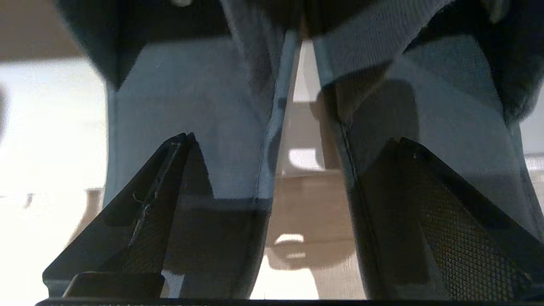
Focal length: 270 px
| point (x=507, y=172) distance from lens | 12.7 centimeters |
| point (x=239, y=74) distance from lens | 13.0 centimeters |
| point (x=168, y=110) distance from lens | 12.7 centimeters |
| point (x=280, y=208) distance from lens | 20.3 centimeters |
| point (x=489, y=152) distance from lens | 12.9 centimeters |
| point (x=98, y=83) distance from lens | 13.3 centimeters |
